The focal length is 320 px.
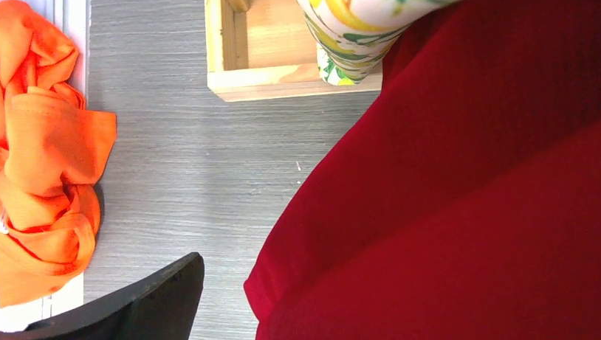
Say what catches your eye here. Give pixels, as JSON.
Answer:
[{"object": "orange cloth", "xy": [43, 161]}, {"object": "red skirt", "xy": [471, 176]}]

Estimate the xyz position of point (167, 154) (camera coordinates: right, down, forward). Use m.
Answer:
(-0.144, -0.017, 0.347)

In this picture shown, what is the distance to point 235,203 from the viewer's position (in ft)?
1.140

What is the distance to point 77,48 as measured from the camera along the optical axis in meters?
0.340

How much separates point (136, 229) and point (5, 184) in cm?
12.2

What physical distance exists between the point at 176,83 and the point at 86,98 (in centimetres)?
10.3

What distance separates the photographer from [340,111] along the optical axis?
1.073 ft

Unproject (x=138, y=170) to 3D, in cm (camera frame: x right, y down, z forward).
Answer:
(-17.8, 0.1, 35.2)

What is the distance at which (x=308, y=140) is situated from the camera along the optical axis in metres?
0.333

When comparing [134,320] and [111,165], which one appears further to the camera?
[111,165]

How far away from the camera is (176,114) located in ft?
1.122

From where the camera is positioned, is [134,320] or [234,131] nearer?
[134,320]

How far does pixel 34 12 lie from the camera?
1.078ft

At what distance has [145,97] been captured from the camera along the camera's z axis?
343 mm

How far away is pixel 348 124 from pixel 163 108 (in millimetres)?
198

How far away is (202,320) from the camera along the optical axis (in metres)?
0.365

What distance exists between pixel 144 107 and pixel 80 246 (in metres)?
0.164
